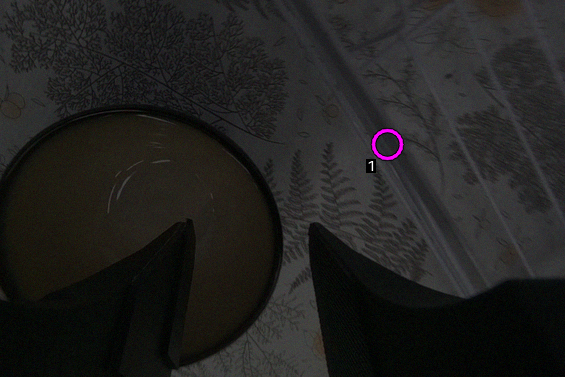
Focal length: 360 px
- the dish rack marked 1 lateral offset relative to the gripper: right: 8.3cm
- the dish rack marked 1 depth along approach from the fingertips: 7.6cm
